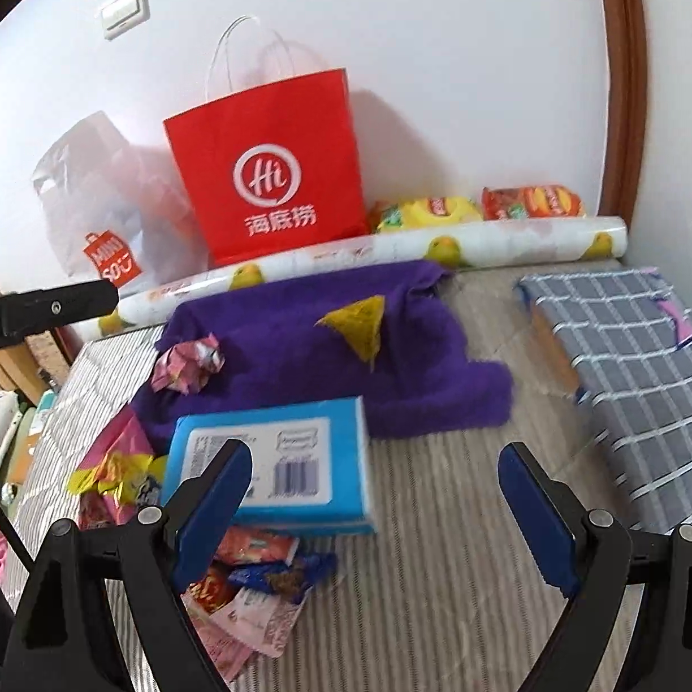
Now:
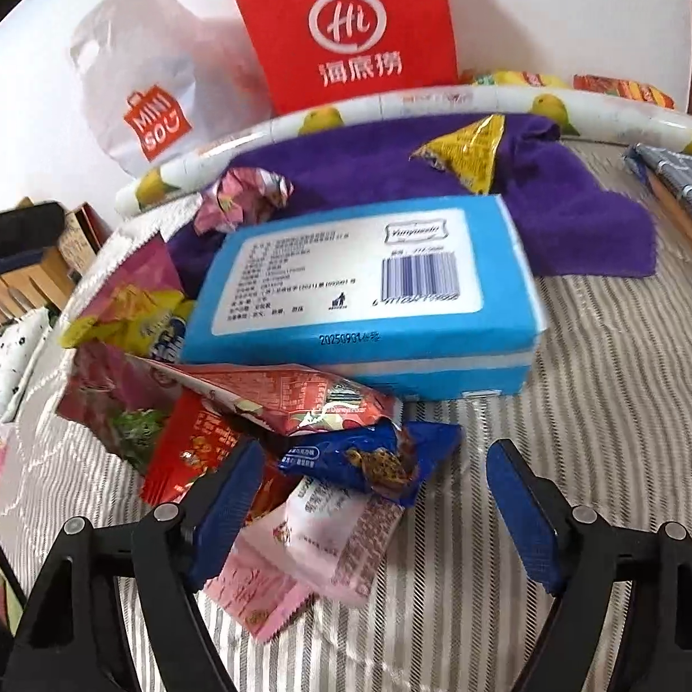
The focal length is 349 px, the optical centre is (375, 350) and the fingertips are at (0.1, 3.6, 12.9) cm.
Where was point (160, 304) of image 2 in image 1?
[138, 465]
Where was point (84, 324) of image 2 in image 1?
[85, 477]
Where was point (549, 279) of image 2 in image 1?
[413, 439]
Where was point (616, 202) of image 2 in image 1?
[473, 371]
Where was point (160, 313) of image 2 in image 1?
[139, 473]
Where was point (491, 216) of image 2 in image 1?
[347, 424]
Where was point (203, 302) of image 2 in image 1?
[169, 476]
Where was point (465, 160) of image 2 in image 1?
[354, 335]
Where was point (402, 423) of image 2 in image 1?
[297, 556]
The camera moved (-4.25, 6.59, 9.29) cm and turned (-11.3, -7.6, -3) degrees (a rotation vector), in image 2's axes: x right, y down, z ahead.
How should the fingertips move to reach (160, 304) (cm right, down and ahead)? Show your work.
In image 1: (138, 465)
Lens distortion: too large to triangulate
Depth by eye ~ 17.9 cm
Right of the camera ~ -12.8 cm
Down from the camera ~ -2.7 cm
From the fingertips = (right, down, depth) - fingertips = (-12.8, -2.7, 17.9) - (0.1, 3.6, 12.9) = (-12.9, -6.3, 5.0) cm
If I closed now, would that point be between the fingertips? no
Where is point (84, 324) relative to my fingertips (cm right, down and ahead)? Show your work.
In image 1: (85, 477)
Lens distortion: too large to triangulate
Depth by eye ~ 15.7 cm
Right of the camera ~ -17.7 cm
Down from the camera ~ -1.6 cm
From the fingertips = (right, down, depth) - fingertips = (-17.7, -1.6, 15.7) - (0.1, 3.6, 12.9) = (-17.8, -5.2, 2.8) cm
If I closed now, would that point be between the fingertips? no
